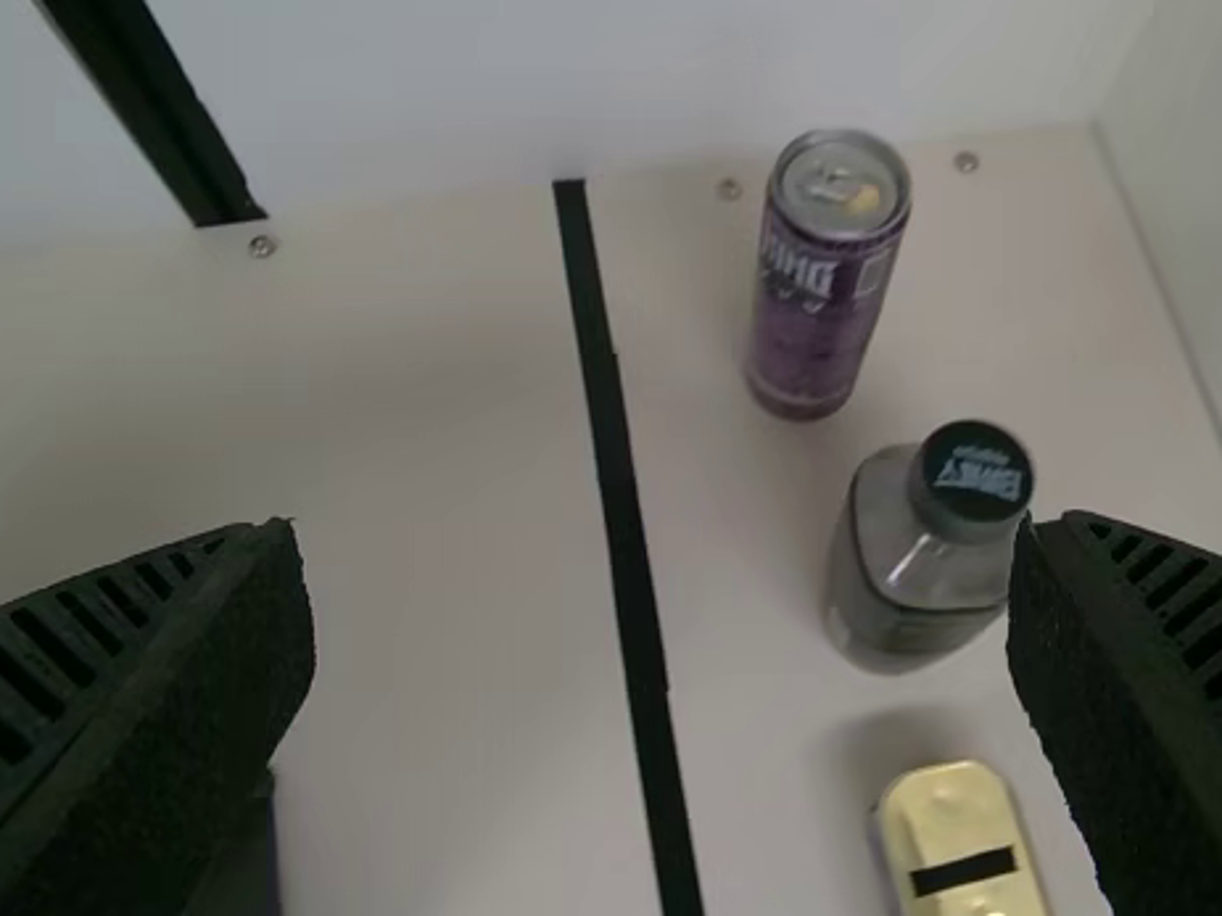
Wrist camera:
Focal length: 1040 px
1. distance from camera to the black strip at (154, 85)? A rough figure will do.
It's 473 mm away.
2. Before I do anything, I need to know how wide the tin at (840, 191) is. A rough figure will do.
Roughly 53 mm.
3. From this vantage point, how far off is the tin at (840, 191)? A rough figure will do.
402 mm, roughly.
